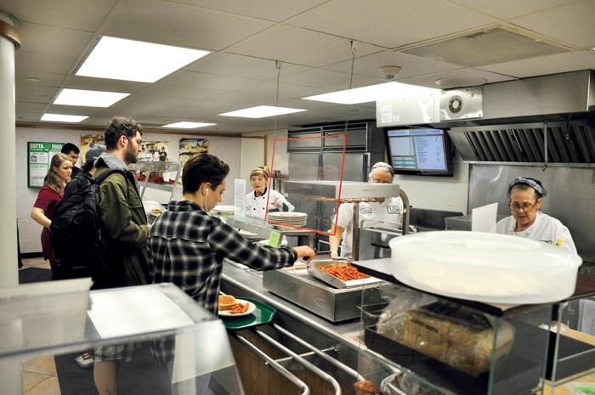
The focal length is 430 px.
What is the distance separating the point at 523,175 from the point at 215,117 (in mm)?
4524

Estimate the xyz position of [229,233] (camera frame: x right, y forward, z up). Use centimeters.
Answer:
(-34, 217, -18)

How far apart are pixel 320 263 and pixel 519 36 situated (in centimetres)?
174

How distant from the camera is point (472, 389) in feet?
3.26

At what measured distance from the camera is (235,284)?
3018 mm

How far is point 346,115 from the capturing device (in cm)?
617

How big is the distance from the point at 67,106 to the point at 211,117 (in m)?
2.05

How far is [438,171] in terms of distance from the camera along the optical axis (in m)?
5.66

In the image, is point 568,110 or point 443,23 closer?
point 443,23

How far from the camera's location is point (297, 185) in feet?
8.57

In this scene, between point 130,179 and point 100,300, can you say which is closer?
point 100,300

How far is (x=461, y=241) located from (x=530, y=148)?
12.7 feet

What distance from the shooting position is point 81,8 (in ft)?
7.19

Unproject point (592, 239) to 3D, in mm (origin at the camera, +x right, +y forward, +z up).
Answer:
(2754, 4062, -397)

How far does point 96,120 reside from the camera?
7.78 m

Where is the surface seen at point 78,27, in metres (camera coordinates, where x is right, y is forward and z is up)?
(-1.26, 2.49, 0.98)

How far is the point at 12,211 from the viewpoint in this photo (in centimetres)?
244

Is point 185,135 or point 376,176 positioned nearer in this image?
point 376,176

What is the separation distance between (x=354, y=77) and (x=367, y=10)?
1.57 metres

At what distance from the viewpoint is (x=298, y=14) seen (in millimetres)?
2211

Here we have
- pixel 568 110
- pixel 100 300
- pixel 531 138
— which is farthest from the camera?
pixel 531 138

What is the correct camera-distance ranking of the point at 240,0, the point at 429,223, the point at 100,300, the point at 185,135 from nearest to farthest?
the point at 100,300, the point at 240,0, the point at 429,223, the point at 185,135

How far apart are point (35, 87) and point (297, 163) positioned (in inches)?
170
